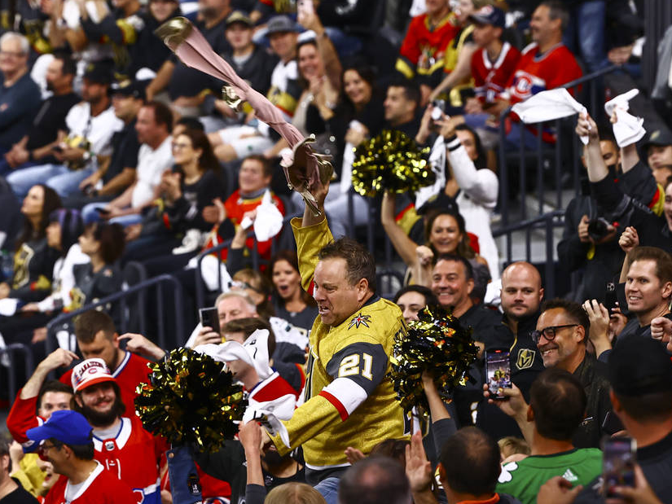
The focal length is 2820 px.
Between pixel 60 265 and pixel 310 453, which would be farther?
pixel 60 265

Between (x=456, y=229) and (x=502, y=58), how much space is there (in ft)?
21.6

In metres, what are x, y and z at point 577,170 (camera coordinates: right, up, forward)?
(1.73, 0.58, 20.24)

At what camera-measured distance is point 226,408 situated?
10812 mm

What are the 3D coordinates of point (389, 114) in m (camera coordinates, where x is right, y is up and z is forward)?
(0.40, 1.02, 21.02)

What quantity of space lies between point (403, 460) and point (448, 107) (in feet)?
41.7

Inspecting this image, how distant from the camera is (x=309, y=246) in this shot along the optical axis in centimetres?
1216

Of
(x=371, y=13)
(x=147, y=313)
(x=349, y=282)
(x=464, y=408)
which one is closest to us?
(x=349, y=282)

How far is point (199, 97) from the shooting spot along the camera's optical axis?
1033 inches

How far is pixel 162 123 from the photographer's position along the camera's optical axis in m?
24.0

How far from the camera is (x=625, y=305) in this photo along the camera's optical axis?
45.2ft

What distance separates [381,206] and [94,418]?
19.4 ft

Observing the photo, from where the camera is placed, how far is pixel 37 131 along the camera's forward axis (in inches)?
1115

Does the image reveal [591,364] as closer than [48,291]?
Yes

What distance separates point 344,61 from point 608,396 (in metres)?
13.6

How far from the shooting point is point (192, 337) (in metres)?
14.1

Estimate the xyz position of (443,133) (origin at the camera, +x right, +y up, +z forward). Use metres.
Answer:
(0.67, 0.74, 17.63)

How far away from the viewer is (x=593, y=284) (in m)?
15.2

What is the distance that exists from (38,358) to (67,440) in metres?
8.74

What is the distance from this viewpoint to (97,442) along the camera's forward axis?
13.6 metres

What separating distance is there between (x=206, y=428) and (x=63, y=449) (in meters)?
1.82

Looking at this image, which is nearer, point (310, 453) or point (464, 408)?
point (310, 453)

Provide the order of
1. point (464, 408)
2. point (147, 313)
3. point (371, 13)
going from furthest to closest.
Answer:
1. point (371, 13)
2. point (147, 313)
3. point (464, 408)
